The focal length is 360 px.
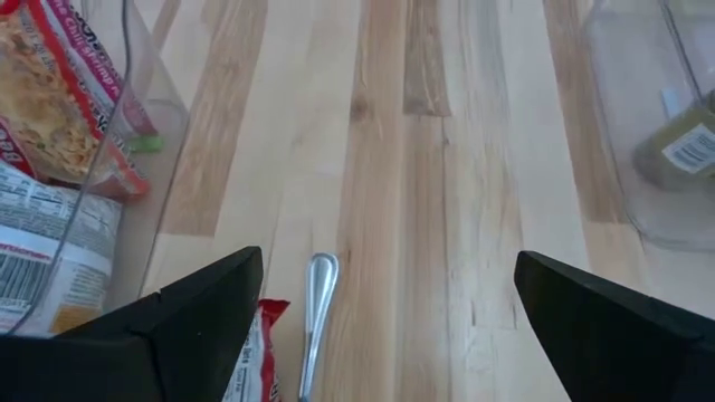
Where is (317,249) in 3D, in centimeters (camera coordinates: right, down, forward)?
(-2.8, 3.3, 25.7)

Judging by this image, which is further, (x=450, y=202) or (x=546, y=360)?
(x=450, y=202)

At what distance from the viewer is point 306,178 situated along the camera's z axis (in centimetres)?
27.9

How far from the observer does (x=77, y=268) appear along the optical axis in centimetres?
19.7

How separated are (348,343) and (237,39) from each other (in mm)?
285

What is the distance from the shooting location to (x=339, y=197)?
0.894ft

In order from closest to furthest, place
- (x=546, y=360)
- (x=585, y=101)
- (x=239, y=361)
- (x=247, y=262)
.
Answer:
(x=247, y=262) → (x=239, y=361) → (x=546, y=360) → (x=585, y=101)

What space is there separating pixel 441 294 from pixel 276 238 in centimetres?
12.1

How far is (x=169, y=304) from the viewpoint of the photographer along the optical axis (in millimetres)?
69

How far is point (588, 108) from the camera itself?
0.302 meters

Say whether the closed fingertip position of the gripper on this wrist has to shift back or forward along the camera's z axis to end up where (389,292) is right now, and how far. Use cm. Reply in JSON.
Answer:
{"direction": "forward", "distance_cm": 13.5}

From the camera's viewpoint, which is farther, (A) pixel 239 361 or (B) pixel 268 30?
(B) pixel 268 30

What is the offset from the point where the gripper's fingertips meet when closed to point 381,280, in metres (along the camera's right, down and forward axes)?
(0.006, 0.034, 0.138)

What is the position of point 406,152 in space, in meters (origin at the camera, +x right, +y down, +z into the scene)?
(0.038, -0.040, 0.287)

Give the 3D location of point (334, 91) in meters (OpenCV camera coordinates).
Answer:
(-0.020, -0.096, 0.312)

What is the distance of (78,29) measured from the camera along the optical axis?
9.26 inches

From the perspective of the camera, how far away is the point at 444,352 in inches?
9.01

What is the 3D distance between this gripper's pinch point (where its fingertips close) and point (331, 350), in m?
0.145

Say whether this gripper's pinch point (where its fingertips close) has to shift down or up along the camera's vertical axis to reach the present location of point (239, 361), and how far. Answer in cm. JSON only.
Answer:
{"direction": "down", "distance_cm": 5.9}

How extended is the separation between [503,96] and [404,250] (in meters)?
0.162

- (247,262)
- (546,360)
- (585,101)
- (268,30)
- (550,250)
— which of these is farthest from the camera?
(268,30)

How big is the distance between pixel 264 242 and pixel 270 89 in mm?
138

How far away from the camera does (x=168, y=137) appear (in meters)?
0.291

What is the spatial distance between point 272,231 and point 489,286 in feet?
0.512

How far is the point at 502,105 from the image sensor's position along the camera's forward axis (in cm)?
30.4

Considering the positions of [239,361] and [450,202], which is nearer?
[239,361]

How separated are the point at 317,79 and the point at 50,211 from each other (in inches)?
8.34
